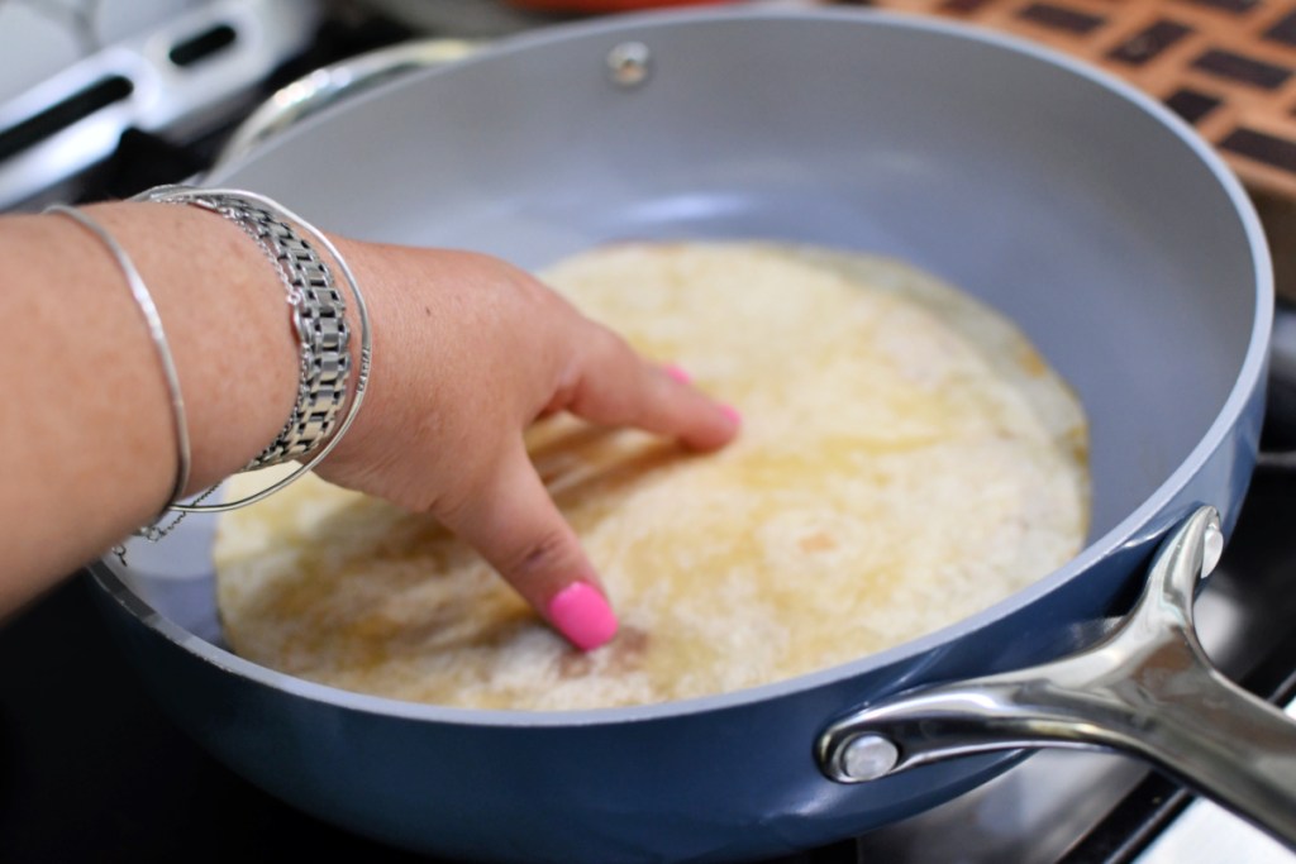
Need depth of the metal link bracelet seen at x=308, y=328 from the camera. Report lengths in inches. Approx. 16.4 in.
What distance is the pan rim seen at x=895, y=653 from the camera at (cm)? Approx. 40.0 cm.
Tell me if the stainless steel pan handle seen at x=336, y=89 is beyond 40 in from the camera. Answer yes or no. No.
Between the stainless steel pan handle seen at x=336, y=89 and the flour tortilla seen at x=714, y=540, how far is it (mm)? Approx. 240 mm.
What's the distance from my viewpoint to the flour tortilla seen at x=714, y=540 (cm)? Approx. 55.0 cm.
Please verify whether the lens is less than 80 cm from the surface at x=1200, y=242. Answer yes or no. Yes.
